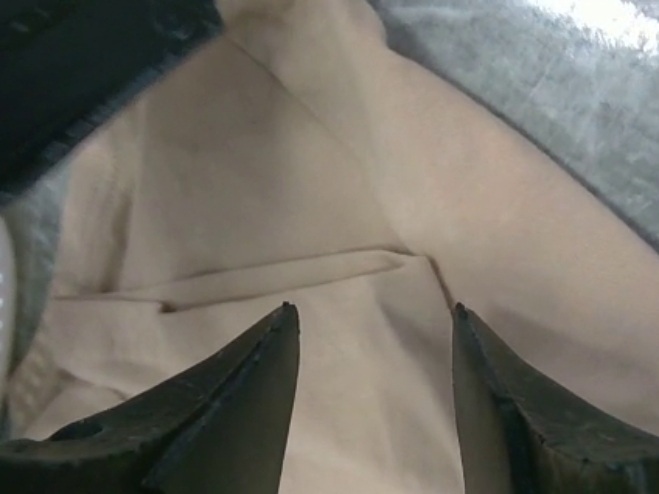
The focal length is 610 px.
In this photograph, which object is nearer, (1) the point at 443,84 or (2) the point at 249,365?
(2) the point at 249,365

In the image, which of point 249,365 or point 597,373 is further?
point 597,373

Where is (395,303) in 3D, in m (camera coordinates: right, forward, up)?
(0.020, 0.183, -0.017)

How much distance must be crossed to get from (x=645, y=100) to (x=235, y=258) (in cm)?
13.7

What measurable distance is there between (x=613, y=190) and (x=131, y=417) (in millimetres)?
125

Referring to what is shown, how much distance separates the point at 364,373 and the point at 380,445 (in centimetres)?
2.5

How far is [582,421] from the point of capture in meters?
0.076

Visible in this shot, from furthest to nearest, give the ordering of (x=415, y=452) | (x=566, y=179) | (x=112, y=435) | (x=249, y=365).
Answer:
(x=415, y=452)
(x=566, y=179)
(x=249, y=365)
(x=112, y=435)

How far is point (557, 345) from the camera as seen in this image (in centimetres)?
16.0

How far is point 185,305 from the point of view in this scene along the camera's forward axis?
0.227 metres

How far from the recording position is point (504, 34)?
0.157 meters

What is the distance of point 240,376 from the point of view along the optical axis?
0.100m

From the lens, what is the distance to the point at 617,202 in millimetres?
151

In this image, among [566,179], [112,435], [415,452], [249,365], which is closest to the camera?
[112,435]

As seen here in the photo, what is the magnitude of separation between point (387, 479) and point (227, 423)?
0.126 m

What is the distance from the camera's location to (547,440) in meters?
0.067

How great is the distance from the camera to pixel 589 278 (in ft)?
0.485

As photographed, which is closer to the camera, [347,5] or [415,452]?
[347,5]

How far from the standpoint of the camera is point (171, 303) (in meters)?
0.232

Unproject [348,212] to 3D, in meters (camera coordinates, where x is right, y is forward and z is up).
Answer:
(0.006, 0.188, 0.011)

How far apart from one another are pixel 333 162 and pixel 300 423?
0.090 m

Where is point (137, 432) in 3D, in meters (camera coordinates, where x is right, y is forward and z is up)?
(-0.023, 0.077, -0.023)

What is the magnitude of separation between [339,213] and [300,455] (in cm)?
8.8
